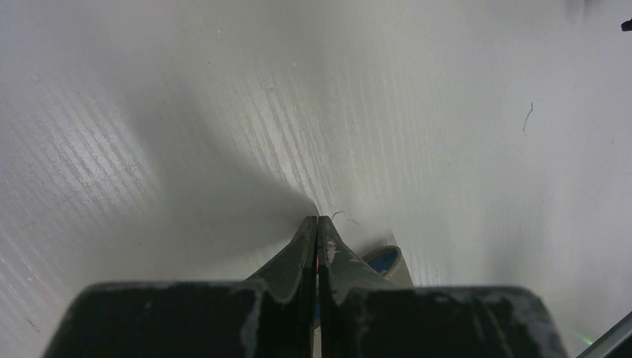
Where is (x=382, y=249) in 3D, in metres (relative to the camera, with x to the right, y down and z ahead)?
(0.033, 0.037, 0.173)

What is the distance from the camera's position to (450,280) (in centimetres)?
21.1

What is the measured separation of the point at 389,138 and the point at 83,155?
0.403ft

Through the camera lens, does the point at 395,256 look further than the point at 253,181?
Yes

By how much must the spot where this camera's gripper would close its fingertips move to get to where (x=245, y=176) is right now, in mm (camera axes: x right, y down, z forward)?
(-29, -20, -18)

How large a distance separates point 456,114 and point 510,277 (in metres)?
0.150

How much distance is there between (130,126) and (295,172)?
0.064 meters

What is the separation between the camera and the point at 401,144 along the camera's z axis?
0.159m

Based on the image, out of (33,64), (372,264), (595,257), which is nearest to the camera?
(33,64)

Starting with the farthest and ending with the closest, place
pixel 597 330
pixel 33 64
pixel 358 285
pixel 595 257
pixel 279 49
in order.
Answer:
pixel 597 330, pixel 595 257, pixel 279 49, pixel 33 64, pixel 358 285

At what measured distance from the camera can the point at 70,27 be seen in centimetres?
9.5

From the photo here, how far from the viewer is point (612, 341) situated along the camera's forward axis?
35.7 centimetres

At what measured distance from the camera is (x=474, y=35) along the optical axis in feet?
0.512

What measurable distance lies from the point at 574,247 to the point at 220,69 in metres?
0.307

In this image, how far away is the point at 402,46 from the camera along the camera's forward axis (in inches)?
5.61

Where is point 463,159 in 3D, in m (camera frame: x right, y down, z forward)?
(0.080, -0.011, 0.181)

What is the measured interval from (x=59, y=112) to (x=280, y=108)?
0.072 metres

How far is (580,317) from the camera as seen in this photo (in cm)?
31.8

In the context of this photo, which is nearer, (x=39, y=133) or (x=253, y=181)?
(x=39, y=133)

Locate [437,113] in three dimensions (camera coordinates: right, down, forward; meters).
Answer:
(0.059, -0.033, 0.162)

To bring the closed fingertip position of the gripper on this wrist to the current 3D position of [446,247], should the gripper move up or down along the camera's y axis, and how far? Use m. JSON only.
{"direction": "down", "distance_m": 0.023}

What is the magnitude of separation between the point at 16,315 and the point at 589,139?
32.8 cm

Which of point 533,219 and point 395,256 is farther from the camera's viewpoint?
point 533,219

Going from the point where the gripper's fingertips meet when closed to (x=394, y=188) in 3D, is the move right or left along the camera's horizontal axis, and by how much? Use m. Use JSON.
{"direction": "right", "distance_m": 0.040}

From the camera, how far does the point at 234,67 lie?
117 mm

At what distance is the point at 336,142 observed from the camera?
0.144 meters

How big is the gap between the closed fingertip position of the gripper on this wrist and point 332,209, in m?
0.010
